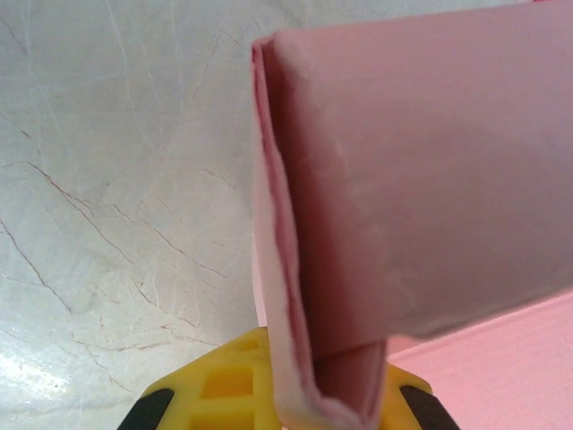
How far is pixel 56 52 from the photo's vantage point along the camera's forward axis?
10.3cm

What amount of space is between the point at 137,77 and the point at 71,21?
0.075 feet

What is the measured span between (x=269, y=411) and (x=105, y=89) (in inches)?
4.23

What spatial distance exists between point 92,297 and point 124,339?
25mm

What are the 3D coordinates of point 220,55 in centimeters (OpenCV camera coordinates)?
(-2.3, -6.0, 13.1)

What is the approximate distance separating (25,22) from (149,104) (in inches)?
1.52

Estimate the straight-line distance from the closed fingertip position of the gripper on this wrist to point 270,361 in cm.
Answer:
2.1

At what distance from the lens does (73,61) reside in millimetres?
106

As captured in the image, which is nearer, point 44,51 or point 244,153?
point 44,51

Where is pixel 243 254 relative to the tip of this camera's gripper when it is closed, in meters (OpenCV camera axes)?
(-0.018, -0.017, 0.073)

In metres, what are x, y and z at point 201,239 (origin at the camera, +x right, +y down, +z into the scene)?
(-0.034, 0.010, 0.151)

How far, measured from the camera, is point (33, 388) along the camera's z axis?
0.129 metres

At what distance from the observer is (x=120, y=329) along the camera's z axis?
0.464 feet

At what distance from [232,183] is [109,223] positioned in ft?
0.166

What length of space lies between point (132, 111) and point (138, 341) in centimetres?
9.4

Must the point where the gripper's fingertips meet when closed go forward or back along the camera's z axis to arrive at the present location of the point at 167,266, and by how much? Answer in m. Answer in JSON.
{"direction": "forward", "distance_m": 0.052}

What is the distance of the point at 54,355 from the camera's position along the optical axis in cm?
12.9

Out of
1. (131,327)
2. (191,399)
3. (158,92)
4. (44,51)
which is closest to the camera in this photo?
(191,399)

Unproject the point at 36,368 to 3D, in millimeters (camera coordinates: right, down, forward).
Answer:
(-90, 56, 127)

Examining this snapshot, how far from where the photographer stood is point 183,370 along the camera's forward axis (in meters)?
0.069

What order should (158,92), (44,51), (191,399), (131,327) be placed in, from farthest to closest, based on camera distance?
1. (131,327)
2. (158,92)
3. (44,51)
4. (191,399)

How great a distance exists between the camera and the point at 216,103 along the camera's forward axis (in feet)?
0.445

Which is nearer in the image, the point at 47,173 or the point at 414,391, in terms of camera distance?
the point at 414,391

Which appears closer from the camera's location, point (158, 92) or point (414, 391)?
point (414, 391)

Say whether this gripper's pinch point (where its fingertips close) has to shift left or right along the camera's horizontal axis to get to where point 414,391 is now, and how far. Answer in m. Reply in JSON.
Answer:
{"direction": "right", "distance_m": 0.023}

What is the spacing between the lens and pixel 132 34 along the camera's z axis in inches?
4.43

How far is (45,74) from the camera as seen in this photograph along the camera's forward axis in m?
0.103
